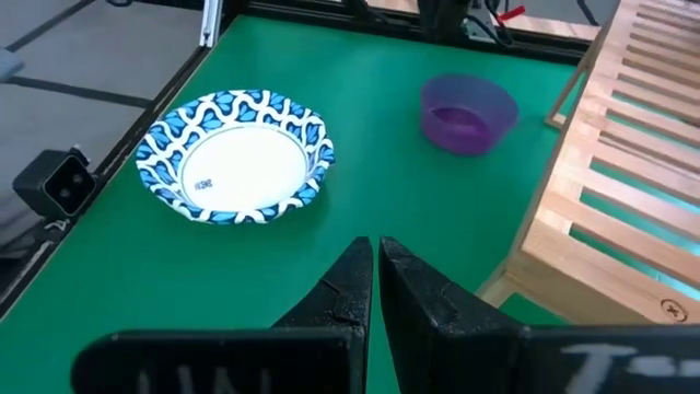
Is the spot at (265, 122) more in the foreground than the translucent purple bowl at (468, 113)? (yes/no) Answer: Yes.
Is the spot at (646, 153) more in the foreground than the spot at (182, 246)? (yes/no) Answer: Yes.
Is the spot at (77, 154) more in the foreground than the spot at (96, 336)? (yes/no) Answer: No.
Is the spot at (257, 233) more in the foreground than the spot at (259, 303)? (yes/no) Answer: No.
Between the spot at (259, 303) and the translucent purple bowl at (468, 113), how far is it? [mm] Answer: 356
